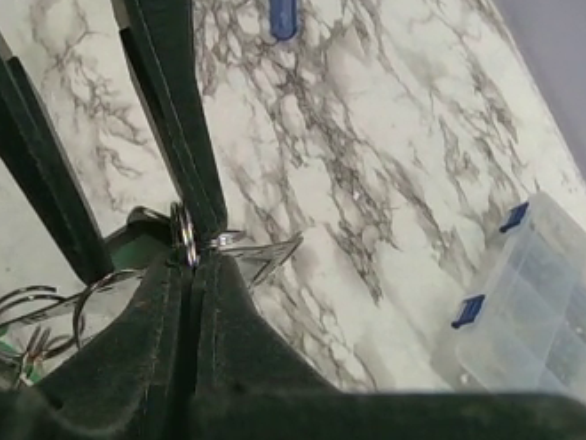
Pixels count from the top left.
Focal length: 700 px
Of the two, the surface at (316, 47) and the surface at (123, 194), the farther is the surface at (316, 47).
The real-world distance between the surface at (224, 339) and the surface at (423, 284) is approximately 49 centimetres.
Looking through the camera, the surface at (224, 339) is about 9 centimetres away.
